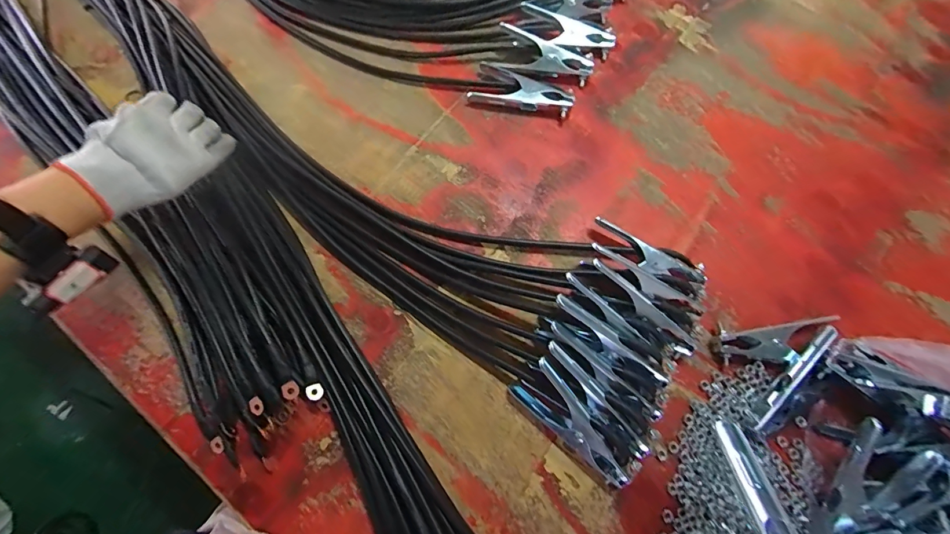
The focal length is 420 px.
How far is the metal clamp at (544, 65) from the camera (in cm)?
57.6
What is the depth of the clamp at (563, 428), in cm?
41.0
